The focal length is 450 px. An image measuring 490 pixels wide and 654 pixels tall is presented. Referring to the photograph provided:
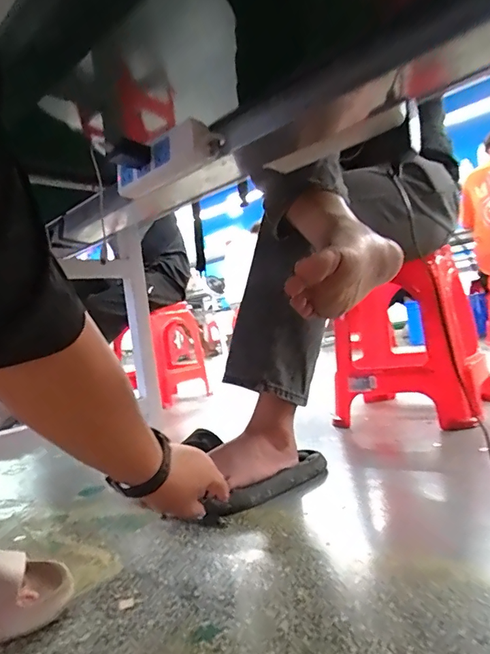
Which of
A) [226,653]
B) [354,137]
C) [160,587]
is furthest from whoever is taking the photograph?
[354,137]

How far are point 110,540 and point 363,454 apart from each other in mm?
546

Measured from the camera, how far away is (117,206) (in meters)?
1.035

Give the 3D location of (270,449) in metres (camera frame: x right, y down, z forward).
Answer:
(0.043, 0.208, 0.764)

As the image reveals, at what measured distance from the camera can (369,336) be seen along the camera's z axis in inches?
55.64

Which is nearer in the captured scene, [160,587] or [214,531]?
[160,587]

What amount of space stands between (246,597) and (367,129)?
22.74 inches

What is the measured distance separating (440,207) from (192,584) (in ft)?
2.855

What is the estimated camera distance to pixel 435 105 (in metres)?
1.056

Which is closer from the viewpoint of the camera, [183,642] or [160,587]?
[183,642]

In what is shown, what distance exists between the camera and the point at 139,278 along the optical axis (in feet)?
3.740

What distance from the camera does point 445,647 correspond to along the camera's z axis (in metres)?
0.370

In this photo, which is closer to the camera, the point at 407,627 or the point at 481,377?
the point at 407,627

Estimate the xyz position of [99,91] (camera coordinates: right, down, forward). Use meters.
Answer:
(-0.350, -0.563, 1.080)

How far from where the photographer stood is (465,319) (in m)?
1.198

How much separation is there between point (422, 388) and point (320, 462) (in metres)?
0.336

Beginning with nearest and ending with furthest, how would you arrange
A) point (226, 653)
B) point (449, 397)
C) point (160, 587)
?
point (226, 653)
point (160, 587)
point (449, 397)

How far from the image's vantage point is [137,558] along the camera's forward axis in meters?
0.585

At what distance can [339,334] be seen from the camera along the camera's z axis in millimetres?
1202

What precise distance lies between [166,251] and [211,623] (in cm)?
155.7

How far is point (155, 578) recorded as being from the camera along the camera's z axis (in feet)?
1.740

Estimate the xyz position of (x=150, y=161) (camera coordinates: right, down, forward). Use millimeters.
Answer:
(-125, -217, 592)

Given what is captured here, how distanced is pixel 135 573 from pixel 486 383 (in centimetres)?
98.0
